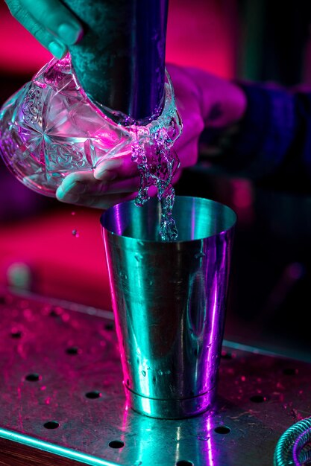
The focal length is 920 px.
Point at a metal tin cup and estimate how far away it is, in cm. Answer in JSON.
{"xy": [170, 301], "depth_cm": 60.1}
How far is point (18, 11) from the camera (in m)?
0.567
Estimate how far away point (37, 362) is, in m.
0.711
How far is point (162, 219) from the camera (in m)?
0.662
